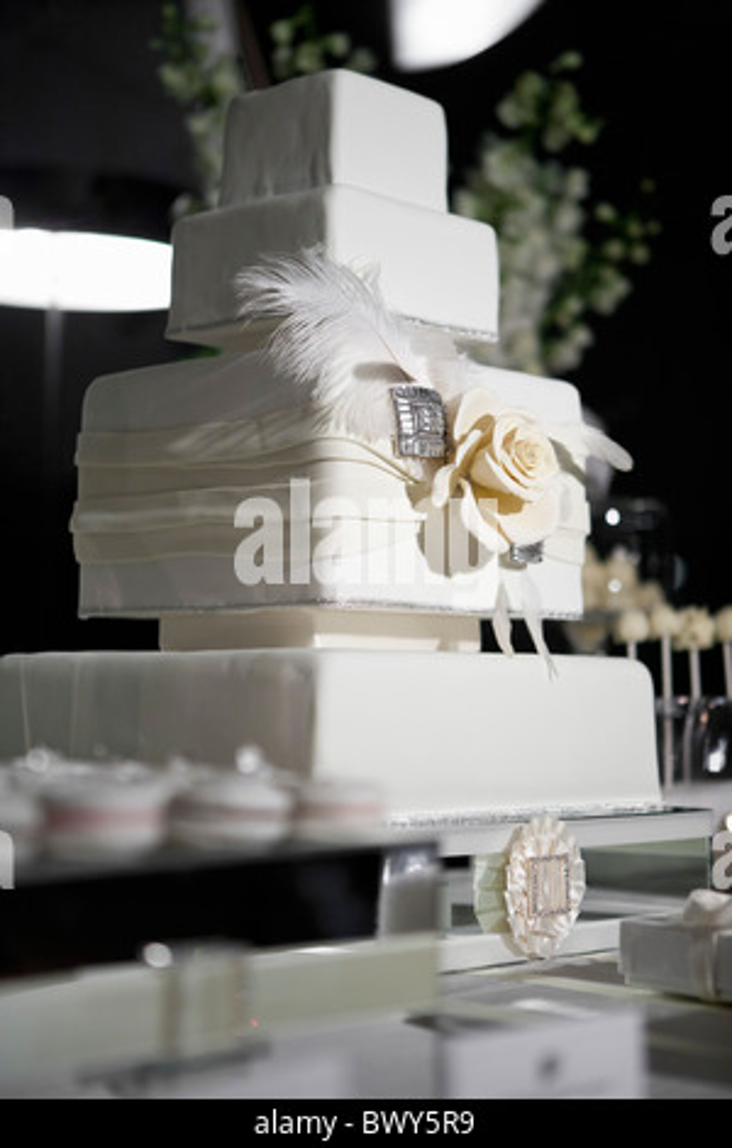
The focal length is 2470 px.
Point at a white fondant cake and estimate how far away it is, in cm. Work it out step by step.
Pixel: (289, 504)
Endpoints: (79, 479), (581, 533)
Size in the image = √((581 - 79)² + (533 - 479)²) = 505 px
True size ≈ 38.4 cm
Distance = focal length · true size / size in the image = 2470 · 38.4 / 505 = 187.8 cm
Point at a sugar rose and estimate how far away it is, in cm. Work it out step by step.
Pixel: (501, 475)
Endpoints: (472, 392), (523, 543)
Size in the image = √((523 - 472)² + (543 - 392)²) = 159 px
True size ≈ 11.8 cm
Distance = focal length · true size / size in the image = 2470 · 11.8 / 159 = 183.3 cm
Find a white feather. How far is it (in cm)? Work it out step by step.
Pixel: (333, 335)
Endpoints: (262, 262), (391, 431)
Size in the image = √((391 - 262)² + (431 - 262)²) = 213 px
True size ≈ 15.5 cm
Distance = focal length · true size / size in the image = 2470 · 15.5 / 213 = 179.7 cm
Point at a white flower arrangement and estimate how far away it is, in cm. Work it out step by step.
Pixel: (550, 225)
Endpoints: (535, 72), (564, 372)
Size in the image = √((564 - 535)² + (372 - 72)²) = 301 px
True size ≈ 33.5 cm
Distance = focal length · true size / size in the image = 2470 · 33.5 / 301 = 274.9 cm
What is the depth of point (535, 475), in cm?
180.4
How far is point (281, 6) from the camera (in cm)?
253.4
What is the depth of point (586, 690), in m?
1.965
